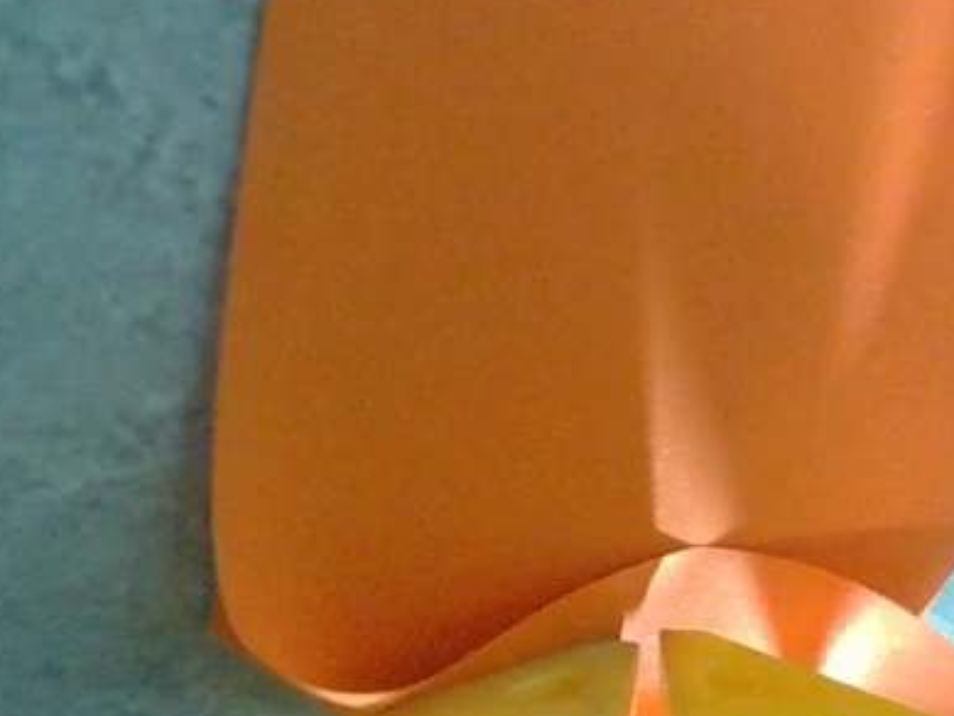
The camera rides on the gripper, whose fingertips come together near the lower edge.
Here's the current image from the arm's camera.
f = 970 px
Q: does the orange sheet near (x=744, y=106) fall within 10 cm of gripper tips
Yes or no?
A: Yes.
